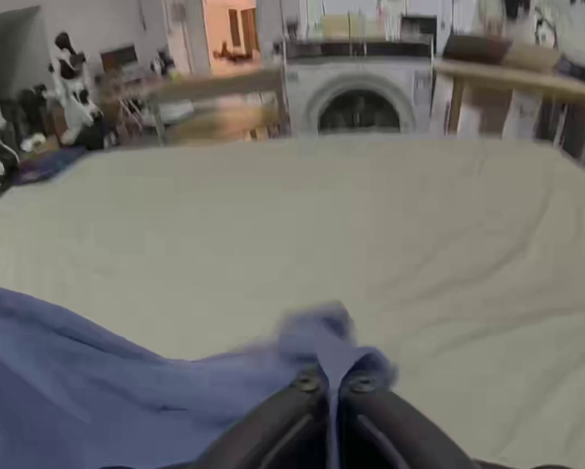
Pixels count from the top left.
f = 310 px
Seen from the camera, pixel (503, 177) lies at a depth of 573 mm.
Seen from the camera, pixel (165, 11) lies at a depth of 4475 mm.
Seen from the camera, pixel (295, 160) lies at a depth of 741 mm.
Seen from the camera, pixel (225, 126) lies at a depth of 1640 mm.
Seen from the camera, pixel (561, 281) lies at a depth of 316 mm.
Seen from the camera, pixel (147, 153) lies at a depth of 985 mm.
